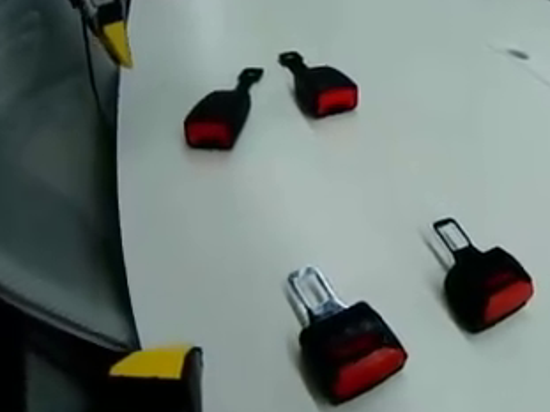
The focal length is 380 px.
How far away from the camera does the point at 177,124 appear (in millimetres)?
384

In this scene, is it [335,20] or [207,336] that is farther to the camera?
[335,20]

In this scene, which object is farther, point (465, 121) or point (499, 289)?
point (465, 121)

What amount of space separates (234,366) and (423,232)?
0.168 metres

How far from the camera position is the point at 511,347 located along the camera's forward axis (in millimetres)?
195

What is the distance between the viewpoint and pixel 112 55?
31.5 centimetres

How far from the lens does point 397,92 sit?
39.9cm

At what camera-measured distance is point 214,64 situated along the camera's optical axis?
474mm

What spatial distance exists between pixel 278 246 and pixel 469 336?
146 mm

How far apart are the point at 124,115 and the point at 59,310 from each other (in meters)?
0.272

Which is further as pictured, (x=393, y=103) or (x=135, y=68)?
(x=135, y=68)

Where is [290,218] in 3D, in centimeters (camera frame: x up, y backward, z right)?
(-0.9, -28.8, 1.2)

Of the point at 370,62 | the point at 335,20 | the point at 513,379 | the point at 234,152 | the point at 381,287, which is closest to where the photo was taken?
the point at 513,379

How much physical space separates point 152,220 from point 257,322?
12.6cm

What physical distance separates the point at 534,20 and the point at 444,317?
79.9 centimetres

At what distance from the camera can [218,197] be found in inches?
12.16

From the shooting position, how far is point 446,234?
261 millimetres

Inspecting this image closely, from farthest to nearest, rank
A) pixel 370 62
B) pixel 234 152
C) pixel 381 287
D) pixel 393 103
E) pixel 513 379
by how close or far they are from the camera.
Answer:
pixel 370 62, pixel 393 103, pixel 234 152, pixel 381 287, pixel 513 379

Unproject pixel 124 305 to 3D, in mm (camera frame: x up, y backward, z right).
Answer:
(-75, -267, -119)

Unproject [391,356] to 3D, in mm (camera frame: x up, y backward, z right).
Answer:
(-83, -185, 60)

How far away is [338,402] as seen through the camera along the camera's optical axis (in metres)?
0.189

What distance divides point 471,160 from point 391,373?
22.3 cm

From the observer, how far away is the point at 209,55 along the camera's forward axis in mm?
495
